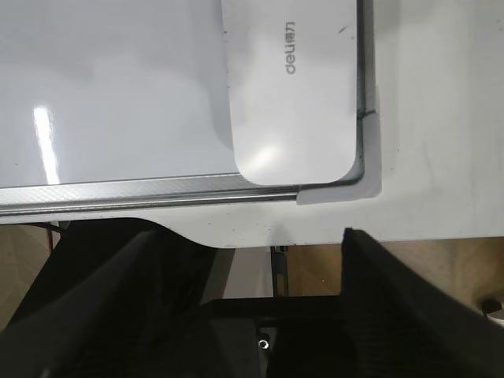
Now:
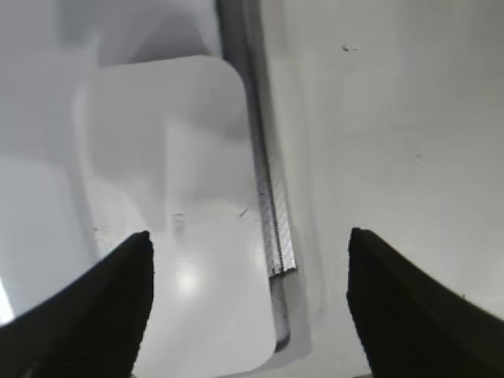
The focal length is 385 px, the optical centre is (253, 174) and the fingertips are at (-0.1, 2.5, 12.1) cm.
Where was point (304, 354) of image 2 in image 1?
[373, 192]
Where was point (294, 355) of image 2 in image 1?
[364, 192]
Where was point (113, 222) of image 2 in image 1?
[239, 26]
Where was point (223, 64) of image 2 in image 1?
out of view
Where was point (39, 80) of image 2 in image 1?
out of view
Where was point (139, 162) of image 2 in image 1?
out of view
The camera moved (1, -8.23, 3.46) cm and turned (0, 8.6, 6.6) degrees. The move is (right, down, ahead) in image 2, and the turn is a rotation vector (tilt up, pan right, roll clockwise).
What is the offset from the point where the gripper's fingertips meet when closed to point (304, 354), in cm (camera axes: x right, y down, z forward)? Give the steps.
Match in image 1: (373, 192)
Lens distortion: small
With the camera's turn undone = (373, 192) rotated by (0, -8.6, -6.6) degrees = (313, 181)
Disparity in y = 181 - 354 = -173 px
Pixels from centre = 181 - 174 = 7 px
Depth = (focal length × move down - pixels from centre × move ahead) / disparity = (385 × (-8.23) - 7 × 3.46) / (-173) = (-3168.55 - 24.22) / (-173) = -3192.77 / (-173) = 18.5 cm
Right of the camera = (x - centre x) × depth / focal length = (304 - 253) × 18.5 / 385 = 2.5 cm
Down from the camera = (y - centre y) × depth / focal length = (354 - 174) × 18.5 / 385 = 8.6 cm
Offset = (right, down, depth) - fingertips = (2.5, 8.6, 18.5) - (-0.1, 2.5, 12.1) = (2.6, 6.1, 6.4) cm
Is that point where the fingertips would close? no
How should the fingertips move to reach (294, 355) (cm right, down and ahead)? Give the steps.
Match in image 1: (364, 192)
Lens distortion: small
With the camera's turn undone = (364, 192) rotated by (0, -8.6, -6.6) degrees = (305, 182)
Disparity in y = 182 - 355 = -173 px
Pixels from centre = 182 - 174 = 8 px
Depth = (focal length × move down - pixels from centre × move ahead) / disparity = (385 × (-8.23) - 8 × 3.46) / (-173) = (-3168.55 - 27.68) / (-173) = -3196.23 / (-173) = 18.5 cm
Right of the camera = (x - centre x) × depth / focal length = (294 - 253) × 18.5 / 385 = 2.0 cm
Down from the camera = (y - centre y) × depth / focal length = (355 - 174) × 18.5 / 385 = 8.7 cm
Offset = (right, down, depth) - fingertips = (2.0, 8.7, 18.5) - (-0.1, 2.5, 12.1) = (2.1, 6.2, 6.4) cm
Is that point where the fingertips would close? no
